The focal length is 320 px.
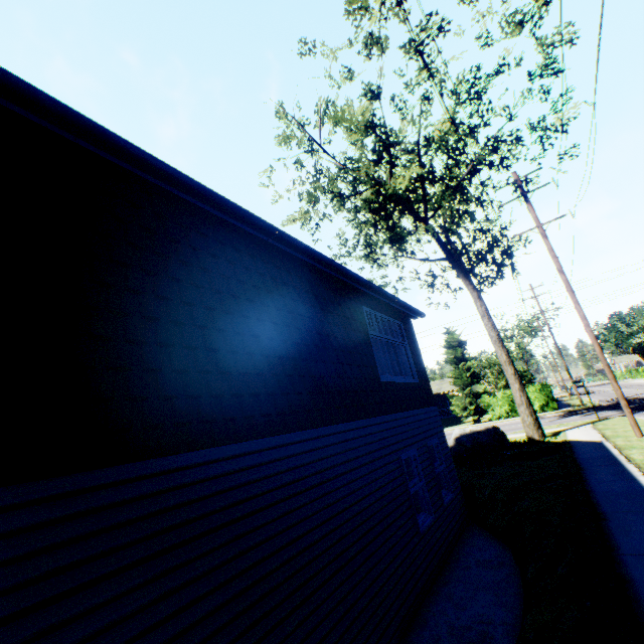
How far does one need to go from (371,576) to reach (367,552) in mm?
316

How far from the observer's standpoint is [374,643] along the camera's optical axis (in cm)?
474

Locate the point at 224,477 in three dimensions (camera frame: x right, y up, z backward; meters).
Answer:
(-1.11, -1.77, -3.67)

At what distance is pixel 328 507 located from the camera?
193 inches

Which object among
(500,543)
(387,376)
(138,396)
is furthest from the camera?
(387,376)

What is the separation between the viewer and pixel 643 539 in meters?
4.66

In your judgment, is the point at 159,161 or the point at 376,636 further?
the point at 376,636

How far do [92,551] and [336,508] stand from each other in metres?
3.44

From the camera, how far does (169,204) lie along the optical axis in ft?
14.3

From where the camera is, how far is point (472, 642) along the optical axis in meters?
4.92

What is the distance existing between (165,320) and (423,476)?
23.8 feet

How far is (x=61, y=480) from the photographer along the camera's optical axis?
8.28 feet

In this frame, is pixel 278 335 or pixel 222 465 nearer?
pixel 222 465

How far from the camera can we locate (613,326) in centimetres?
6556

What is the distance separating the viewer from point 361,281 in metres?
8.12

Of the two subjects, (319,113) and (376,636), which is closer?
(376,636)

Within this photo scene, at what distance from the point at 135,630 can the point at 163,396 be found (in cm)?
188

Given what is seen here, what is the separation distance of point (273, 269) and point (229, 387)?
2493 mm

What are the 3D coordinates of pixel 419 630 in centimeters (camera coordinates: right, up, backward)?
(164, -520, -543)

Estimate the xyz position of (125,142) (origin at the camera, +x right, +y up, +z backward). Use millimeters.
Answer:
(-2178, 1988, -3564)

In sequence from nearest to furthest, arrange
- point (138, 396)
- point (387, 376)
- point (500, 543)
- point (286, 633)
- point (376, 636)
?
1. point (138, 396)
2. point (286, 633)
3. point (376, 636)
4. point (500, 543)
5. point (387, 376)

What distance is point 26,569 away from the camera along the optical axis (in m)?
2.22

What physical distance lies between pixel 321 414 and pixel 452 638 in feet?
13.2
